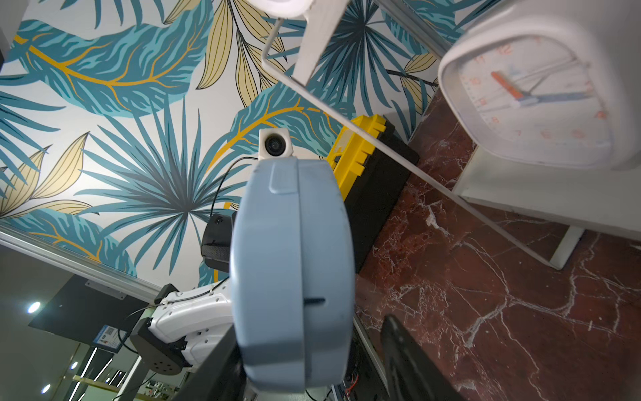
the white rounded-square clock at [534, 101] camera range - 13 centimetres
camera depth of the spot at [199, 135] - 61 centimetres
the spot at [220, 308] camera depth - 34 centimetres
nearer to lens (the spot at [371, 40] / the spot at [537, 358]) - the spot at [537, 358]
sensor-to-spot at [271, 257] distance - 6 centimetres
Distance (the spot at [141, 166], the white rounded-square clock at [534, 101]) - 75 centimetres
